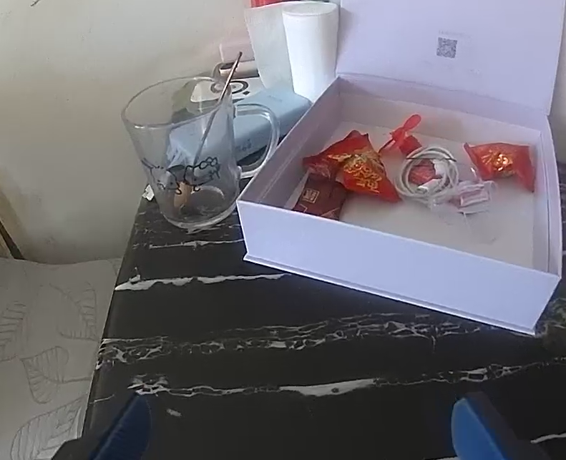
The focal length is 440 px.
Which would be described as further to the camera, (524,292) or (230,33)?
(230,33)

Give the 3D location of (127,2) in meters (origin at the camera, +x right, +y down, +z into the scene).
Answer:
(-0.224, -0.331, 0.545)

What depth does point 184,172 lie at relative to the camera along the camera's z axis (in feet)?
1.054

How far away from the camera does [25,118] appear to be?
0.652m

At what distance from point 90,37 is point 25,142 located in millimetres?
240

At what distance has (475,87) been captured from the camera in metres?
0.383

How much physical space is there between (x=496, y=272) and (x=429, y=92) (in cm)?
23.4

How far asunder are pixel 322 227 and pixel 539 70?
274 millimetres

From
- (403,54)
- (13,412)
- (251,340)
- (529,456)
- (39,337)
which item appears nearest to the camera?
(529,456)

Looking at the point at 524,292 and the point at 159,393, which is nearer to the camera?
the point at 524,292

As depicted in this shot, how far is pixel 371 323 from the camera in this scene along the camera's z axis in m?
0.285

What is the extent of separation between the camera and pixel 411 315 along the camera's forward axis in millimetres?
285

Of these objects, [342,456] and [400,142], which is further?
[400,142]

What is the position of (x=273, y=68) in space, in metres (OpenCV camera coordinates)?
(-0.012, -0.187, 0.484)

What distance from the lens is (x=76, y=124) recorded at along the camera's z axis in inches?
26.40

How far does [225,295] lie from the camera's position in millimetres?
317

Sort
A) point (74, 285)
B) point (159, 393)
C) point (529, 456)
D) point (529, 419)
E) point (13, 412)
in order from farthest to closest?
1. point (74, 285)
2. point (13, 412)
3. point (159, 393)
4. point (529, 419)
5. point (529, 456)

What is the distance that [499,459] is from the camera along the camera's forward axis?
0.076 m

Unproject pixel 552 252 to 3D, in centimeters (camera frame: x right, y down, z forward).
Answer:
(18.0, 1.2, 25.5)

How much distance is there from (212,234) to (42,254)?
0.687 meters

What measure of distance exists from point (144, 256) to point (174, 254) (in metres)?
0.027

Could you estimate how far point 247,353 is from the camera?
0.278 metres

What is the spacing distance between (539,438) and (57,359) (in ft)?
2.165
